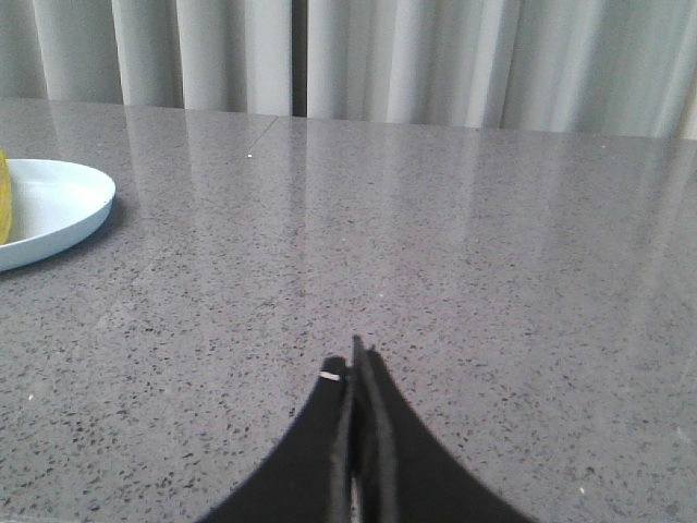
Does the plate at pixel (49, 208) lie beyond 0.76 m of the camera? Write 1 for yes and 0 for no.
0
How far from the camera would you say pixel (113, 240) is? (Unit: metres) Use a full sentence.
The distance from the camera to pixel (113, 240) is 0.370 m.
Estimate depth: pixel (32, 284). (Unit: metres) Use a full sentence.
The estimated depth of pixel (32, 284) from the camera is 0.314 m.
